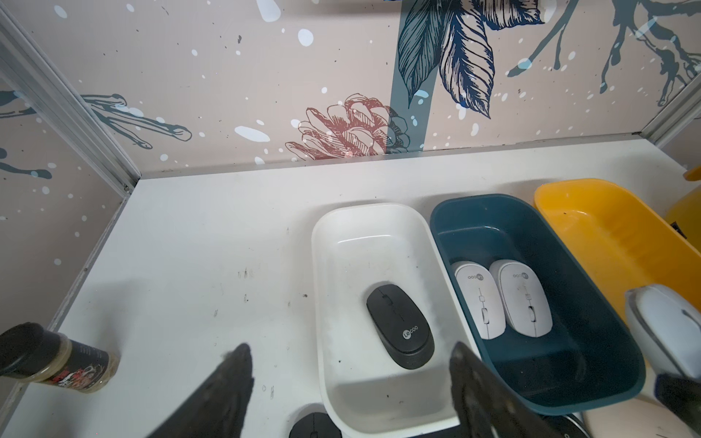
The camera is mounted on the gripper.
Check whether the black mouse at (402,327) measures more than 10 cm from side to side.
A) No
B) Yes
A
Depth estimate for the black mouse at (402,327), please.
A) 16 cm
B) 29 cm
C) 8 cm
B
